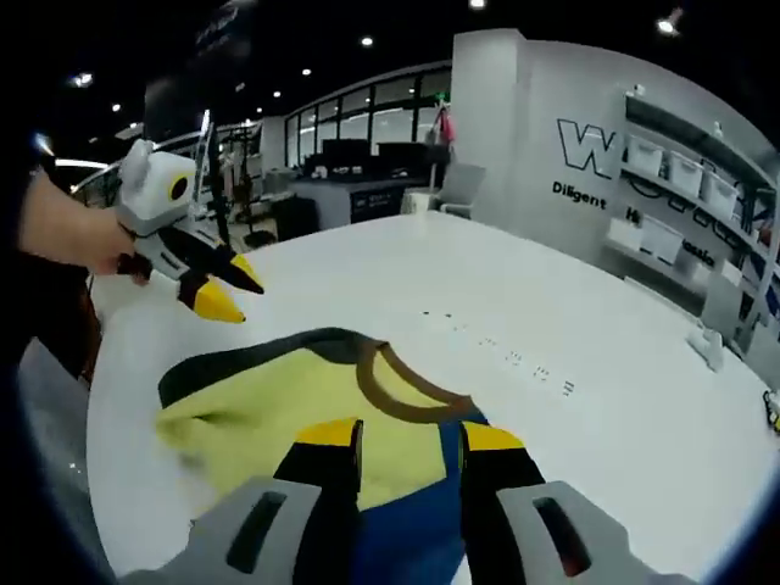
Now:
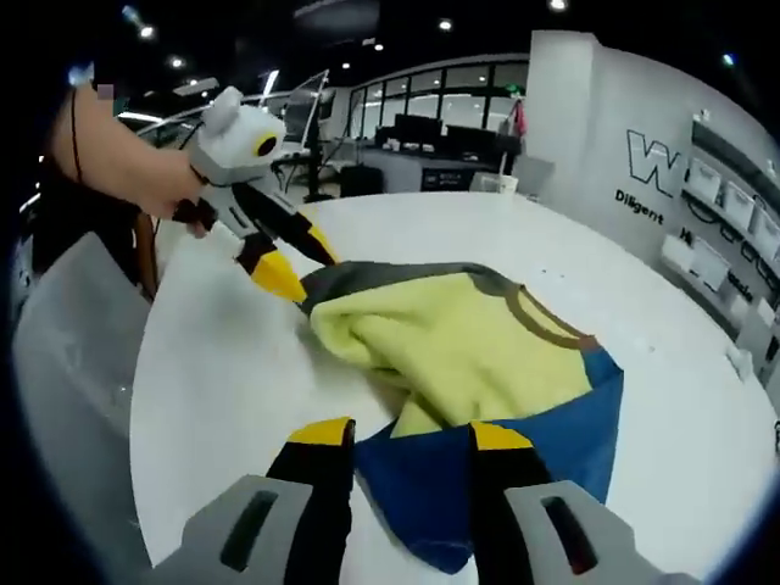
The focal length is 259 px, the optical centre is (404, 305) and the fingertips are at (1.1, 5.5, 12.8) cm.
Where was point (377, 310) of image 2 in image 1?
[209, 411]
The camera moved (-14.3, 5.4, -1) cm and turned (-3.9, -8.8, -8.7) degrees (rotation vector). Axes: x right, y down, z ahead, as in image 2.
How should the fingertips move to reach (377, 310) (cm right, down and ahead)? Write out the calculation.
In image 1: (209, 411)
Lens distortion: too large to triangulate
Depth ≈ 20.4 cm
Right of the camera = (x − centre x) × depth / focal length = (377 − 404) × 20.4 / 259 = -2.1 cm
Down from the camera = (y − centre y) × depth / focal length = (310 − 305) × 20.4 / 259 = 0.4 cm
Offset = (right, down, depth) − fingertips = (-2.1, 0.4, 20.4) − (1.1, 5.5, 12.8) = (-3.2, -5.1, 7.6) cm
Would the fingertips close on that exact spot? no
